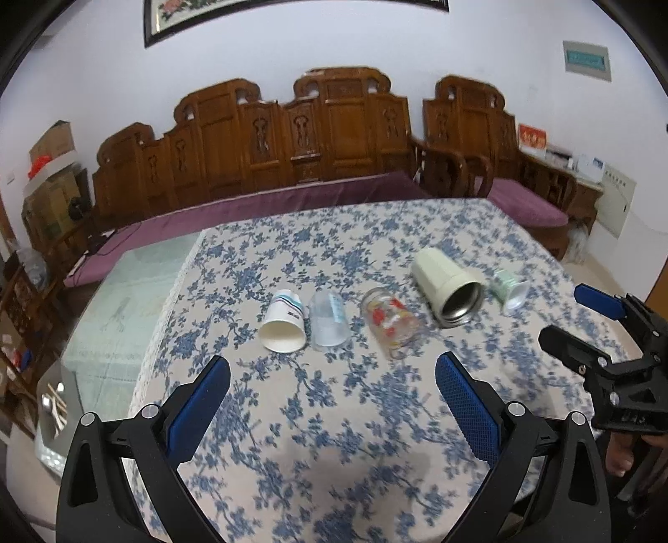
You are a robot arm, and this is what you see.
distance camera the small green-white cup seen at x=509, y=287
~37.8 centimetres.
Now find how far the flowered tablecloth seen at x=334, y=417 is from the white paper cup seen at x=283, y=321.
~15.1 centimetres.
So how far away from us is the carved wooden sofa seen at x=292, y=146 in this picture?
~121.6 centimetres.
How far does the camera sit from the flowered tablecloth seen at x=334, y=417?
~30.1 centimetres.
whether point x=138, y=213 is farther from the viewer than the white paper cup seen at x=283, y=321
Yes.
Determine whether point x=488, y=257 is positioned farther from the camera than point x=496, y=99.
No.
Is the distance from the camera to point x=244, y=140 smaller than the distance from the camera to point x=519, y=300?
No.
More than 21 centimetres between the camera and point x=256, y=422?
Yes.
